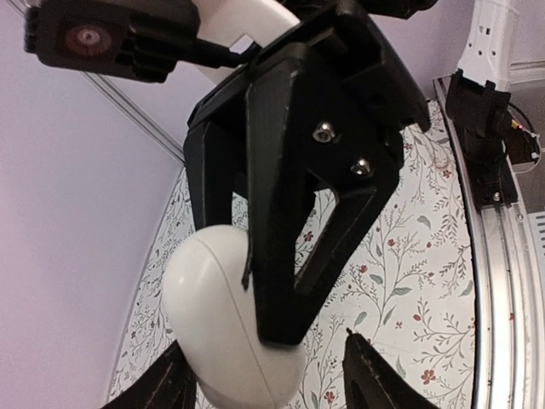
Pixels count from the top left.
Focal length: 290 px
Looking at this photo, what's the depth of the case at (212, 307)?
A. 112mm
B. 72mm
B

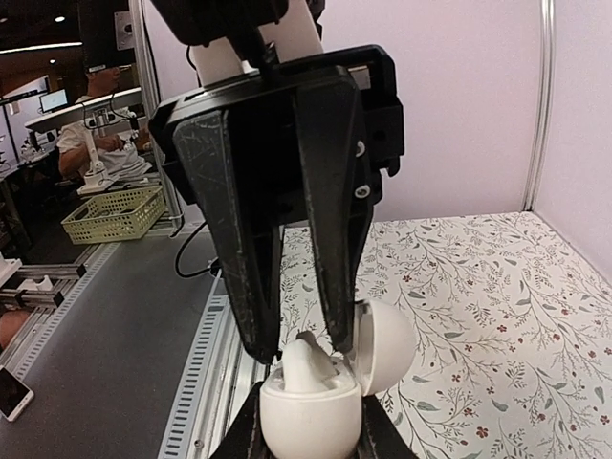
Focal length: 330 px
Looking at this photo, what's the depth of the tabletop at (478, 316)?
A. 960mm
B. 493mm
B

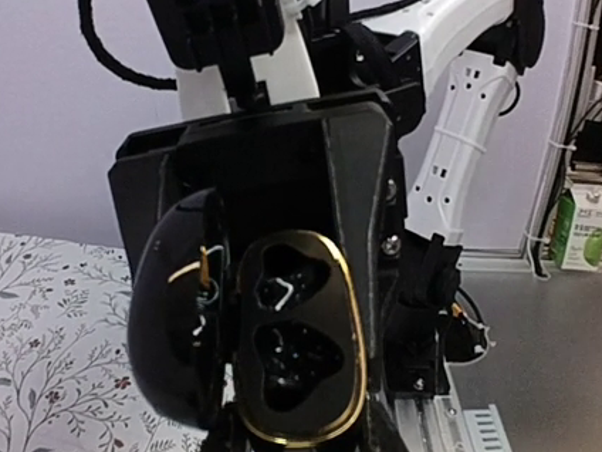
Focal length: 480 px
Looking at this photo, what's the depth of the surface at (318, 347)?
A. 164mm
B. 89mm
B

